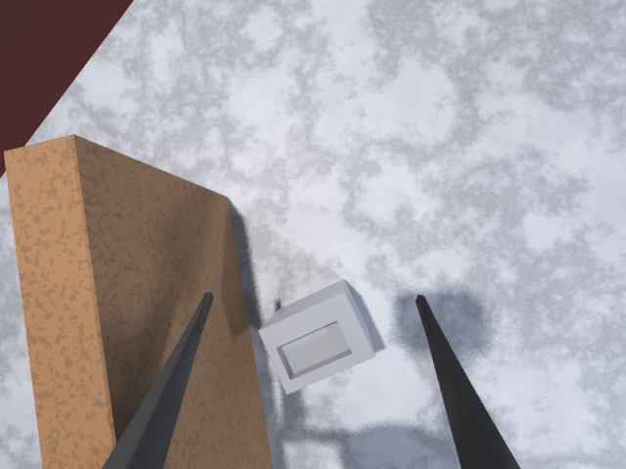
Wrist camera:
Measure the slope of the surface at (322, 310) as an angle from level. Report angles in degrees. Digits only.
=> 0
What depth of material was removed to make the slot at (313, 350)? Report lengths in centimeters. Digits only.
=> 0.9
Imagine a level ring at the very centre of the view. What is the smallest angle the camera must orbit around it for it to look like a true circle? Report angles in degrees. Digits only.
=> 7
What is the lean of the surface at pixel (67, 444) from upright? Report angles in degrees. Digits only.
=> 90
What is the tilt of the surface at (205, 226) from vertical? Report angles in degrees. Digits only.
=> 0
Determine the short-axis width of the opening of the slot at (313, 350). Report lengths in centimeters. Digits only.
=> 2.2
